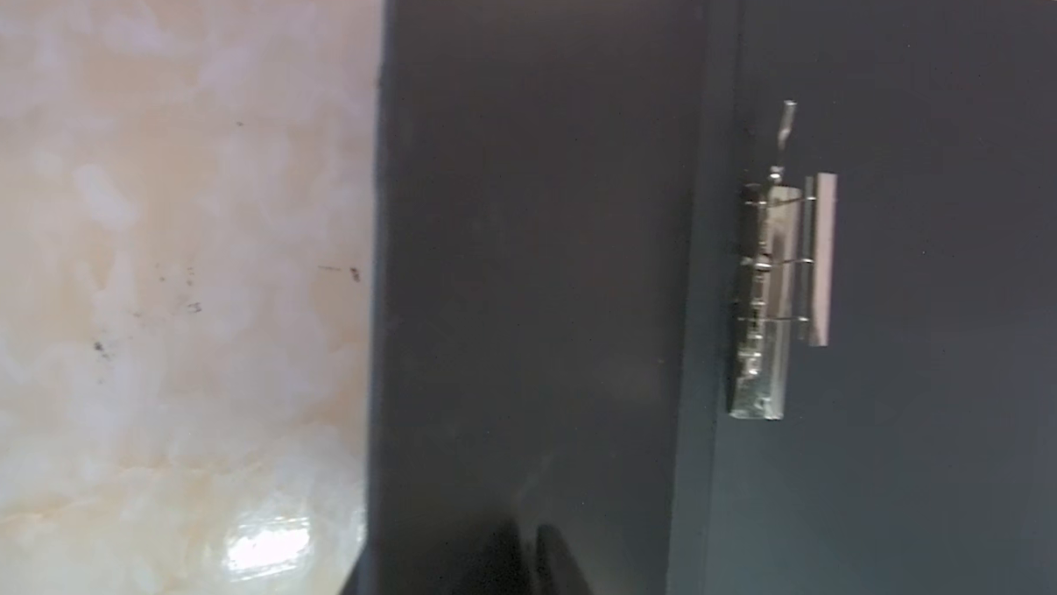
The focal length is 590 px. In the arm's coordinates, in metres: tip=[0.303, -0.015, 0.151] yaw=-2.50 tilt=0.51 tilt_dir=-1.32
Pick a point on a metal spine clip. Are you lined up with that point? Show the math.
Metal spine clip: at (783, 305)
Where the gripper would land: (379, 359)
Offset right in the picture ≈ 0.182 m
Offset up in the picture ≈ 0.016 m
Picture right, in the arm's axes = (cos(yaw), sin(yaw)) = (cos(-2.50), sin(-2.50)) = (-0.801, -0.598)
Picture up, in the arm's axes = (-sin(yaw), cos(yaw)) = (0.598, -0.801)
Move = offset right × picture right + offset up × picture up = 0.182 × (-0.801, -0.598) + 0.016 × (0.598, -0.801) = (-0.136, -0.122) m
Target = tip + move = (0.303, -0.015) + (-0.136, -0.122) = (0.167, -0.137) m
Distance to move = √((-0.136)² + (-0.122)²) = 0.183 m
Lined up (within 0.02 m)? 0.183 ≥ 0.02, so no
